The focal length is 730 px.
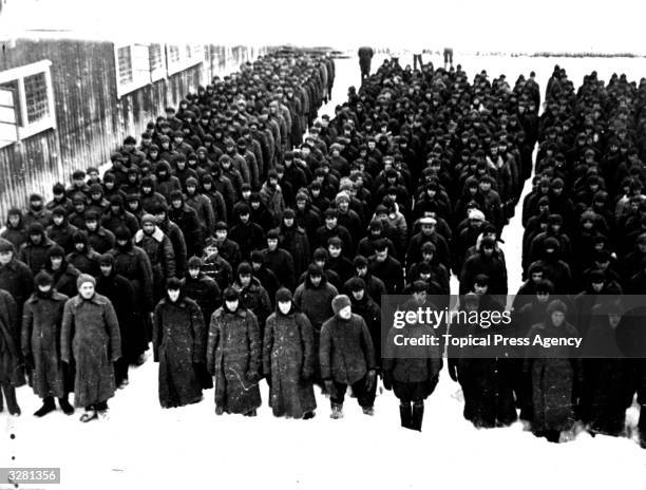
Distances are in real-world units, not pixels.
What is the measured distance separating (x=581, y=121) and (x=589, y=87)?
12.0 ft

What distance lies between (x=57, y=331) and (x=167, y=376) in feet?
3.58

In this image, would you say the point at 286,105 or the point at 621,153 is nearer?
the point at 621,153

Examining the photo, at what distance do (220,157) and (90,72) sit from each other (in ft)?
14.1

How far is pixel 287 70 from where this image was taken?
20141mm

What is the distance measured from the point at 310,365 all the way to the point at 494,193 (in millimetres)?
4468

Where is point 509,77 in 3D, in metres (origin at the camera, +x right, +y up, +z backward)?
(7.13, 6.40, -28.03)

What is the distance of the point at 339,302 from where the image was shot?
21.5 feet

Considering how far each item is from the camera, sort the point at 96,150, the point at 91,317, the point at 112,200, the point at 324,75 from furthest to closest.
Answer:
the point at 324,75
the point at 96,150
the point at 112,200
the point at 91,317

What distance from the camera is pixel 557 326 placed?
634cm

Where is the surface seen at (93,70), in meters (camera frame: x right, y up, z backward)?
(-4.47, 3.40, -14.26)

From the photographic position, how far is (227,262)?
804 centimetres

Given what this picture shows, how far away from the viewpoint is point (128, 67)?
1638 cm

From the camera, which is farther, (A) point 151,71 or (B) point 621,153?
(A) point 151,71

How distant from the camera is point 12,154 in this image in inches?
440

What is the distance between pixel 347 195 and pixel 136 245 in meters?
2.69

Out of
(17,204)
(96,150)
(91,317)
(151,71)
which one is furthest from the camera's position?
(151,71)

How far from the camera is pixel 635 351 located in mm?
6465

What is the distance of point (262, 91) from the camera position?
18000mm

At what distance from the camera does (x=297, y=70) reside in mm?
20719

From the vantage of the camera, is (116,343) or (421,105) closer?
(116,343)

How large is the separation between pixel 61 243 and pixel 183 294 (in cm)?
212

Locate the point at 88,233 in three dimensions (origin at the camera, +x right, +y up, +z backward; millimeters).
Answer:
(-2617, 123, -8164)
